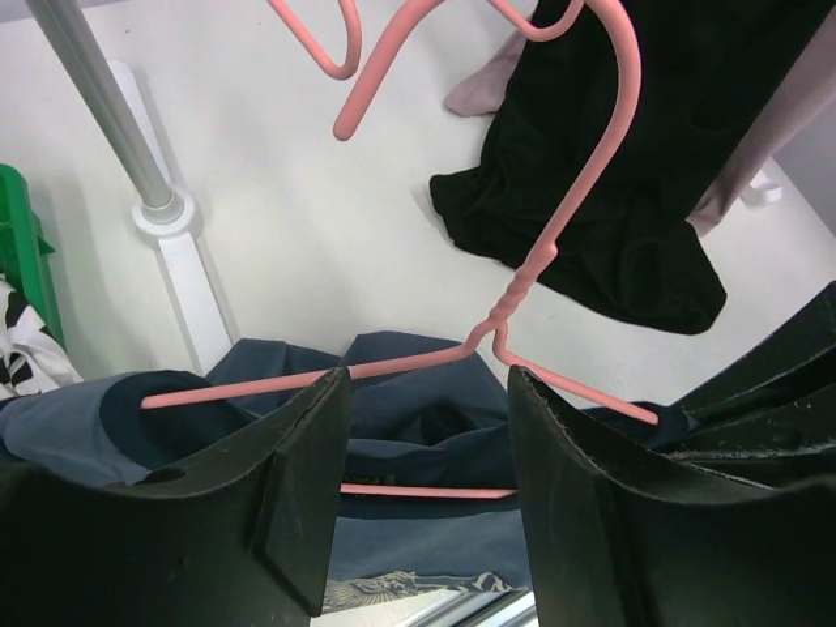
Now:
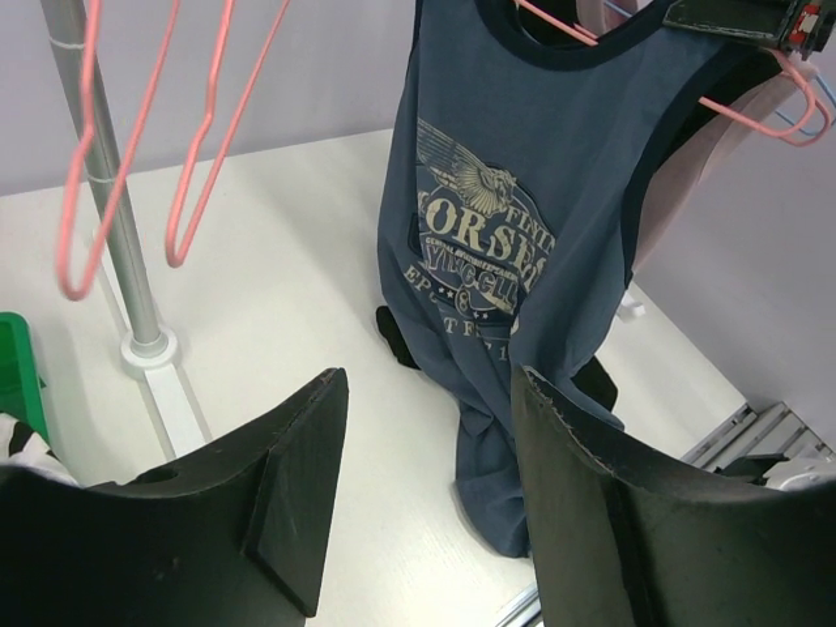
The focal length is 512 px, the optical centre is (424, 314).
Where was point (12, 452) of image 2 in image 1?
[8, 326]
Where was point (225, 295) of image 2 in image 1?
[254, 152]
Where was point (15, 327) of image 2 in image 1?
[9, 183]
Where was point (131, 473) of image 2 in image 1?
[146, 351]
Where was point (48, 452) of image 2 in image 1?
[43, 329]
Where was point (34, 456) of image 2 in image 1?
[28, 332]
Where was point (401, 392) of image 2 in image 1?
[454, 281]
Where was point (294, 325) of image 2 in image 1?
[333, 193]
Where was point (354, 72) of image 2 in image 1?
out of view
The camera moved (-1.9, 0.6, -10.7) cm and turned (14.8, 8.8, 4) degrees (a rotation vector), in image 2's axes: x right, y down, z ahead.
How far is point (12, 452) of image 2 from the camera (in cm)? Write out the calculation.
Match in image 1: (8, 326)
Lens distortion: small
With the camera's turn undone = (8, 326) rotated by (-14.8, -8.8, -4) degrees = (-164, 515)
Disparity in x = -164 - 12 = -176 px
Pixels from centre = -164 - 424 = -588 px
Depth = (focal length · move right - pixels from centre · move ahead) / disparity = (512 · (-1.9) - (-588) · (-10.7)) / (-176) = (-972.8 - 6291.6) / (-176) = -7264.4 / (-176) = 41.3 cm
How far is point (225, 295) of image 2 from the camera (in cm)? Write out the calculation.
Match in image 1: (254, 152)
Lens distortion: small
With the camera's turn undone = (254, 152) rotated by (-14.8, -8.8, -4) degrees = (164, 299)
Disparity in x = 164 - 225 = -61 px
Pixels from centre = 164 - 424 = -260 px
Depth = (focal length · move right - pixels from centre · move ahead) / disparity = (512 · (-1.9) - (-260) · (-10.7)) / (-61) = (-972.8 - 2782) / (-61) = -3754.8 / (-61) = 61.6 cm
